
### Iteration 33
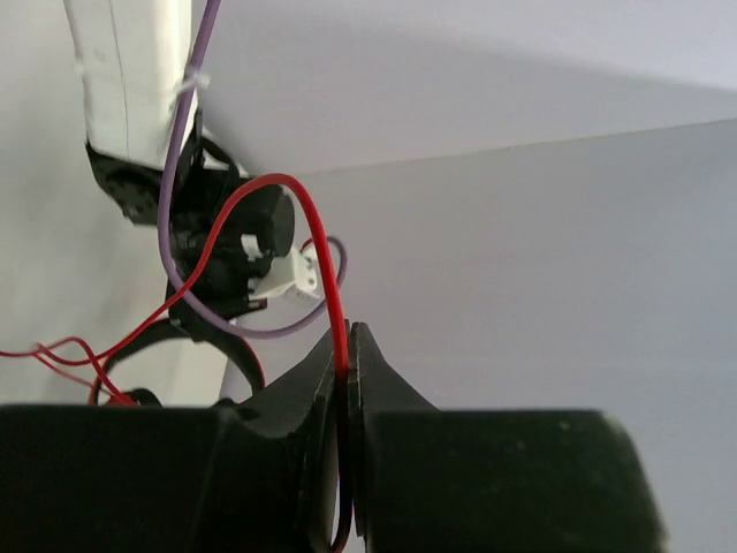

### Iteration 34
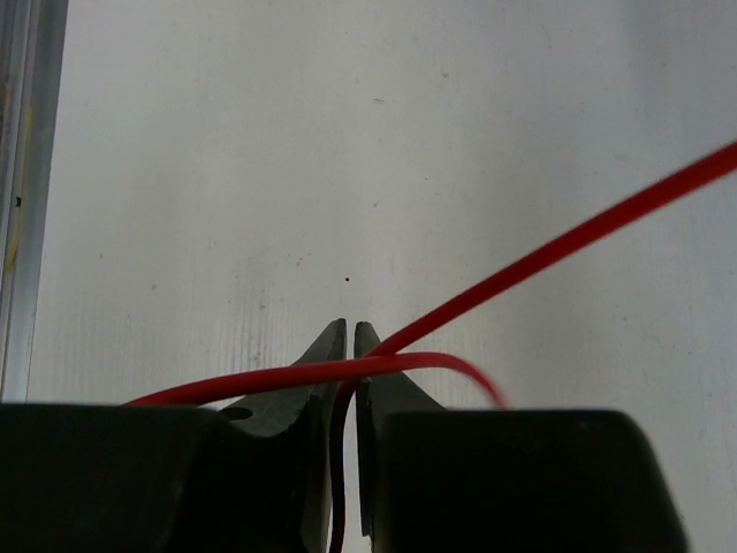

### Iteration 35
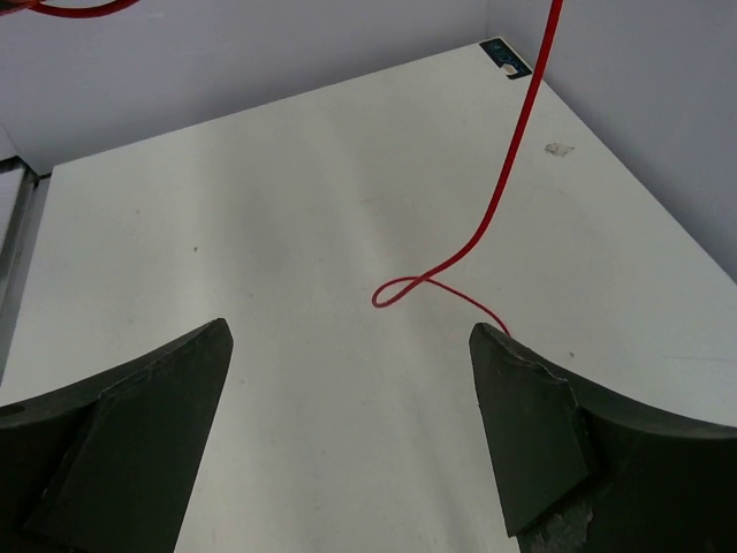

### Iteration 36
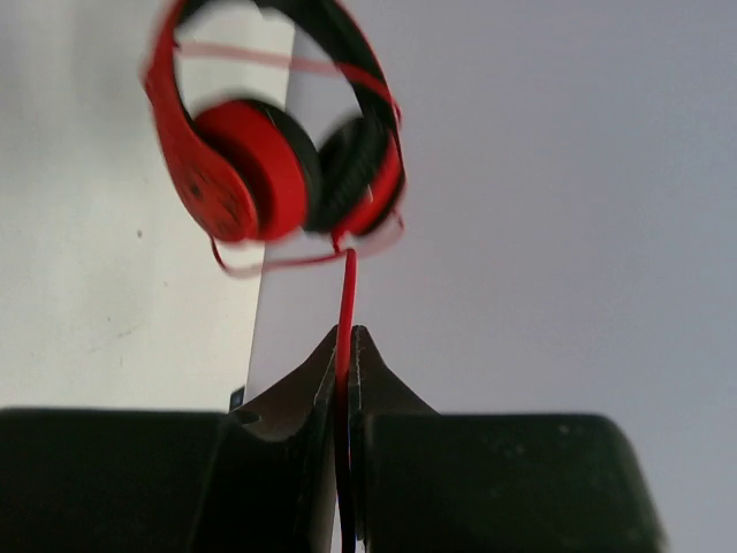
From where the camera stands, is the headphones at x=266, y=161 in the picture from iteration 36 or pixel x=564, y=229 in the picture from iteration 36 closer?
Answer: the headphones at x=266, y=161 in the picture from iteration 36
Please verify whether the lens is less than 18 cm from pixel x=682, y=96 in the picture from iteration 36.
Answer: no
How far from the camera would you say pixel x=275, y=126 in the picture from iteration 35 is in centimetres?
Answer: about 63.3 cm
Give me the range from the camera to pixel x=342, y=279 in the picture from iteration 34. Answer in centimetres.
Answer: about 26.2 cm
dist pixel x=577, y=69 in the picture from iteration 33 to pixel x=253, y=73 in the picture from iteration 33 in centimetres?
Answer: about 48.4 cm
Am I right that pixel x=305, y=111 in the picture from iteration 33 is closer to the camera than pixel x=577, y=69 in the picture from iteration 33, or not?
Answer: no
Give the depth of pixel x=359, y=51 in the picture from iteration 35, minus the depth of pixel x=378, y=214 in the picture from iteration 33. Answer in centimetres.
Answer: -20.0 cm
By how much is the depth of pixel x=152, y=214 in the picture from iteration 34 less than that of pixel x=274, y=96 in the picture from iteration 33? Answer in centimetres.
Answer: 47.0 cm
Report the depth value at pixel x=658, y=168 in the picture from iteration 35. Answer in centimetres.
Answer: about 46.8 cm
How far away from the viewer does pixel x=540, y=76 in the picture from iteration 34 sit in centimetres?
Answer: about 27.9 cm
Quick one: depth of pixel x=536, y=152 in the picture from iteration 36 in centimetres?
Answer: about 49.9 cm
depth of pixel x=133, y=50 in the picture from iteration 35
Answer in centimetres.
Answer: about 59.4 cm
